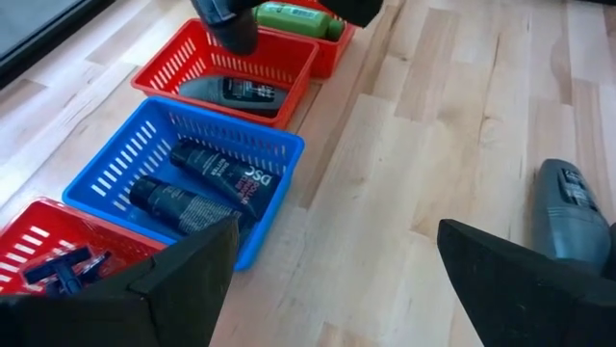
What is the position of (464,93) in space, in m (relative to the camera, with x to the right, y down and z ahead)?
(0.175, -0.094, 0.353)

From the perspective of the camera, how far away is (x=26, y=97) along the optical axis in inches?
14.09

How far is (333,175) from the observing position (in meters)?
0.295

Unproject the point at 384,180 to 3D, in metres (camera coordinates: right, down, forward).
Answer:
(0.069, 0.003, 0.292)

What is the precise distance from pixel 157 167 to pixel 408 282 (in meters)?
0.247

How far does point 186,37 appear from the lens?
33.6 centimetres

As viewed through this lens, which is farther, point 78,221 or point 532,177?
point 532,177

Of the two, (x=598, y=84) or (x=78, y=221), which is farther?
(x=598, y=84)

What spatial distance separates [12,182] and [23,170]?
0.59 inches

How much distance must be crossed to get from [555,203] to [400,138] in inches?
5.50

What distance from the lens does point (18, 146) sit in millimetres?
320

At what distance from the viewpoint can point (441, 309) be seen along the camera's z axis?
9.10 inches

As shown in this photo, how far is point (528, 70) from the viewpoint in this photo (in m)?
0.374

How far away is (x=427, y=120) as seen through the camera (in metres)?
0.332

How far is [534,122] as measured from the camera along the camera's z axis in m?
0.329

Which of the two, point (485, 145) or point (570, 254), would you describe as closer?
point (570, 254)

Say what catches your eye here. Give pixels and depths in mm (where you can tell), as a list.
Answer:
- red basket [28,240]: 224 mm
- loose grey bottle [573,208]: 230 mm
- blue mesh basket [126,153]
- green bottle [288,17]: 355 mm

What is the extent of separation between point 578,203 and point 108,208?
371 millimetres
